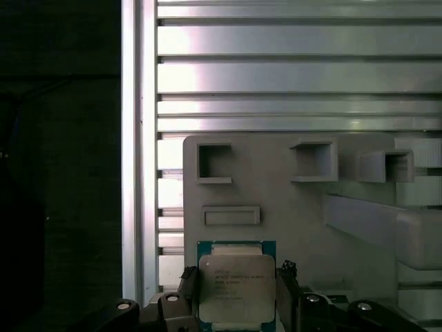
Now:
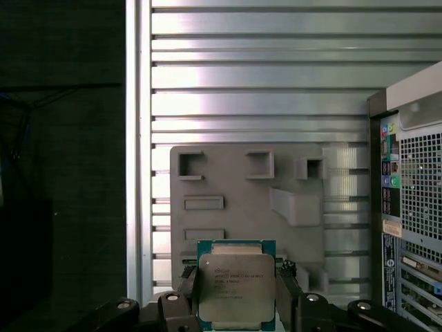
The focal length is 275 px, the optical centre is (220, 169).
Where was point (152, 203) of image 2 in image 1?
[158, 214]
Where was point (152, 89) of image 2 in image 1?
[157, 57]
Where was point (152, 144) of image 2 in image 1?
[157, 133]
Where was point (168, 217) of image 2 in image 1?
[180, 235]
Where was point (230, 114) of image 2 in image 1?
[266, 92]
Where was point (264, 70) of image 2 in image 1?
[312, 32]
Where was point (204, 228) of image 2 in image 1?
hidden
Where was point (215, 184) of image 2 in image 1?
[247, 189]
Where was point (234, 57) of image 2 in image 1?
[271, 14]
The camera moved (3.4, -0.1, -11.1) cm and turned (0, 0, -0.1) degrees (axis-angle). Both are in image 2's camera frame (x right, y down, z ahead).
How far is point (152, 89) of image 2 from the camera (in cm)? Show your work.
Match in image 1: (157, 57)
Lens distortion: small
Without the rotation = (157, 57) rotated by (0, 0, 0.1) degrees = (157, 57)
Shift in y = 57 - 89 = -32 px
Pixels from centre = 57 - 169 = -112 px
Depth = (focal length × move down - pixels from centre × move ahead) / shift = (275 × (-0.1) - (-112) × (-11.1)) / (-32) = (-27.5 - 1243.2) / (-32) = -1270.7 / (-32) = 39.7 cm
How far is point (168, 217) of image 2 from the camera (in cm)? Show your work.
Match in image 1: (180, 235)
Lens distortion: small
Without the rotation = (180, 235) rotated by (0, 0, 0.1) degrees = (180, 235)
Shift in y = 235 - 217 = 18 px
Pixels from centre = 235 - 169 = 66 px
Depth = (focal length × move down - pixels from centre × move ahead) / shift = (275 × (-0.1) - 66 × (-11.1)) / 18 = (-27.5 - (-732.6)) / 18 = 705.1 / 18 = 39.2 cm
